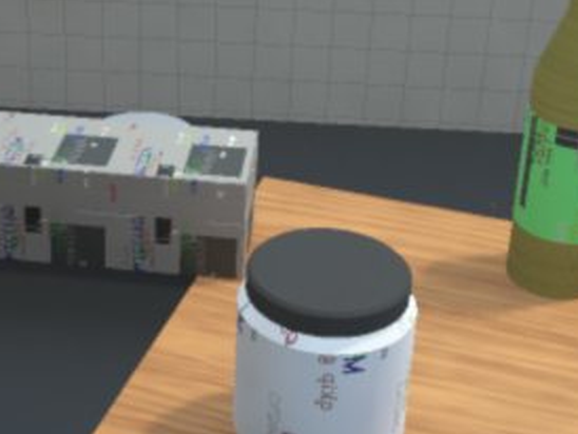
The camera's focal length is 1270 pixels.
<question>Pick the nearer of point 283,386 and the box seen at 98,192.</question>
<answer>Point 283,386.</answer>
<question>Using depth, how far is the box seen at 98,192 from the jar seen at 323,352?</question>
<answer>About 23.3 cm.</answer>
<question>Roughly how far is point 24,293 from point 283,386 in the actual scene?</question>
<answer>About 22.7 cm.</answer>
<question>Which is closest to the camera between point 24,293 and point 3,85?</question>
<answer>Point 24,293.</answer>
<question>how far away is point 3,243 from point 562,106</question>
<answer>About 35.3 cm.</answer>
<question>Find the distance between point 254,314 and point 309,403.</question>
<answer>About 4.9 cm.</answer>
